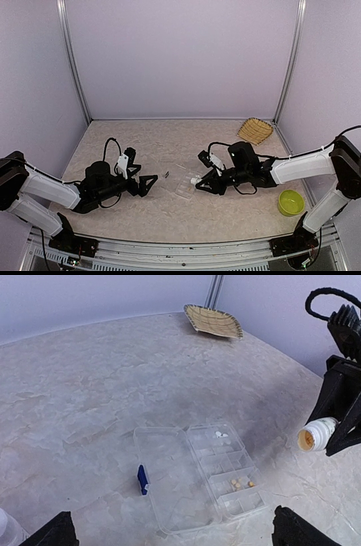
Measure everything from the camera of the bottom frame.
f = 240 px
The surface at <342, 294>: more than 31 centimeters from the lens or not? No
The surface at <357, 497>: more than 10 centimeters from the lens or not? Yes
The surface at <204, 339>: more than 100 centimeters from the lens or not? No
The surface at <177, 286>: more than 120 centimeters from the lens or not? No
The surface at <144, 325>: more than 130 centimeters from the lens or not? No
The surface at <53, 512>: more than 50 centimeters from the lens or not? No
